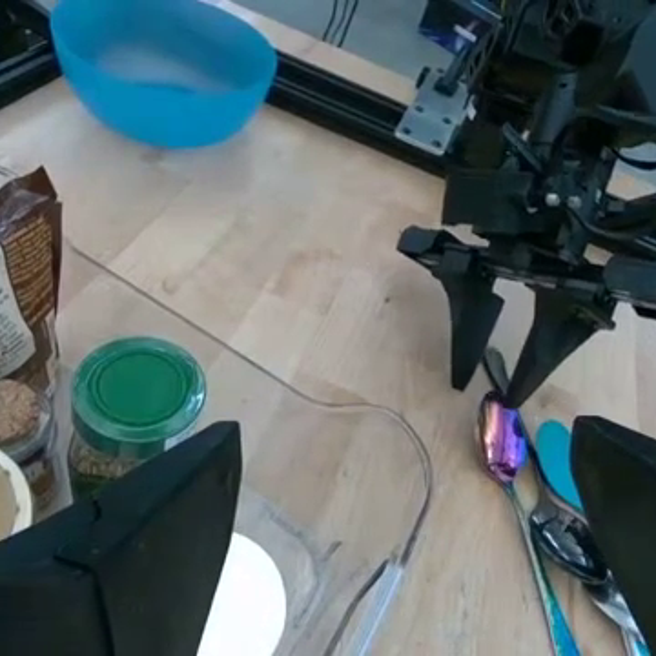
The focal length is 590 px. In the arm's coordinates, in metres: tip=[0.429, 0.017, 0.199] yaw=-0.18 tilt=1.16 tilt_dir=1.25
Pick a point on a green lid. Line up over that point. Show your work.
Green lid: pixel (137, 389)
Spot straight below the gripper: (295, 607)
Gap right in the image ≈ -0.059 m
Gap up in the image ≈ 0.064 m
Image right, in the arm's axes = (cos(yaw), sin(yaw)) = (cos(-0.18), sin(-0.18)) = (0.984, -0.179)
Image up, in the arm's axes = (-sin(yaw), cos(yaw)) = (0.179, 0.984)
Move = gap right × image right + gap up × image up = -0.059 × (0.984, -0.179) + 0.064 × (0.179, 0.984) = (-0.047, 0.074) m
Target = tip + move = (0.429, 0.017) + (-0.047, 0.074) = (0.382, 0.091) m
Distance to move = √((-0.047)² + 0.074²) = 0.088 m
Lined up before the move (within 0.02 m)? 0.088 ≥ 0.02, so no
